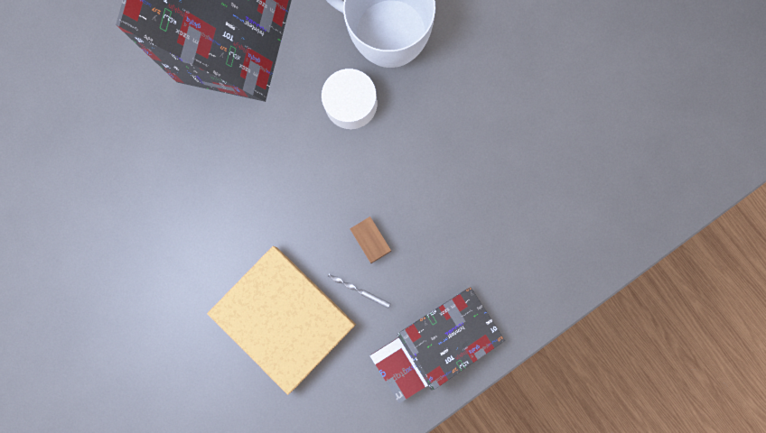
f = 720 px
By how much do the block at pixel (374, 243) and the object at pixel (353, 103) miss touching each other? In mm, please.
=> Roughly 88 millimetres
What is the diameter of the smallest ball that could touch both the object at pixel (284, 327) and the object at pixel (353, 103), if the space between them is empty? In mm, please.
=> Roughly 131 millimetres
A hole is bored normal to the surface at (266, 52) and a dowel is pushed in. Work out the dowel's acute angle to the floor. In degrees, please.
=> Roughly 31 degrees
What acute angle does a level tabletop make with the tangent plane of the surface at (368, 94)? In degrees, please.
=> Roughly 0 degrees
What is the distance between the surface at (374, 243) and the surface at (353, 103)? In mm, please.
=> Roughly 132 millimetres
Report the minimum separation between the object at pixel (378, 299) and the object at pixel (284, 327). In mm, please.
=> Roughly 13 millimetres
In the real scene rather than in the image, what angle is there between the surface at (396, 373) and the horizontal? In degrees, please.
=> Roughly 0 degrees
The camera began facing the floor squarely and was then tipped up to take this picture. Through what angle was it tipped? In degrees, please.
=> Roughly 7 degrees
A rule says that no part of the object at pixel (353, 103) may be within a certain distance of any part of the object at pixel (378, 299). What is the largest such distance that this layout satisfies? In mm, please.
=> Roughly 141 millimetres
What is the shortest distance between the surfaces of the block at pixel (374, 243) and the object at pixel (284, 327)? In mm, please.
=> Roughly 51 millimetres
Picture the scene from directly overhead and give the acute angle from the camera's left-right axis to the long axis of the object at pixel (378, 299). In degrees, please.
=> Roughly 27 degrees
